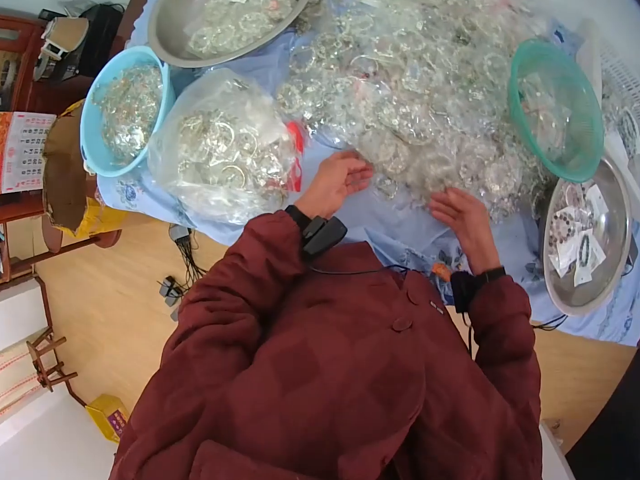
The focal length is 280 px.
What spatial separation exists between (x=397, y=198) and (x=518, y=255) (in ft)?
1.009

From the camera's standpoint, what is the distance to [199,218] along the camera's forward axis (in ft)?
1.934

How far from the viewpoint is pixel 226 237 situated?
1.848 feet

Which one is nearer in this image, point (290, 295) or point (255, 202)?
point (290, 295)

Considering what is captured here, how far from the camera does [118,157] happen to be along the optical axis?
0.517 m

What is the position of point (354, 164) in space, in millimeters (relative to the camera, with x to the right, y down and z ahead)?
(58, -124, 441)

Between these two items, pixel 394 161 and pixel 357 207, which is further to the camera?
pixel 357 207

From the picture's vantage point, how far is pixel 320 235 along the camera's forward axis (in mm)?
363

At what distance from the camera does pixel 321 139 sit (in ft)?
1.656

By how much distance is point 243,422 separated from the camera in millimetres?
144

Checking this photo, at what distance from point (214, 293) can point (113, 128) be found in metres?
0.524

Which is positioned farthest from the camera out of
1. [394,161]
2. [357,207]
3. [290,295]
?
[357,207]

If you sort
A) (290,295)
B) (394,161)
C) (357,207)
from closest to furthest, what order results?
(290,295) → (394,161) → (357,207)

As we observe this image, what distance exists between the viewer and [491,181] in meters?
0.436

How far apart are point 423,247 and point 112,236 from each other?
70.51 inches

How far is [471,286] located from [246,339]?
339 millimetres

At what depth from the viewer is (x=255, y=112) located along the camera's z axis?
0.481 metres

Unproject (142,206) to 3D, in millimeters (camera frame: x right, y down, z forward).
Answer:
(-449, -89, 599)

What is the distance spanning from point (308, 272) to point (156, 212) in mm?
456

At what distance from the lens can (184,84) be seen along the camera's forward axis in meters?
0.416

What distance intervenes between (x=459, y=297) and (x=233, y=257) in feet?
1.163

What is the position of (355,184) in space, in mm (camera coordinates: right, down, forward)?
(63, -96, 479)
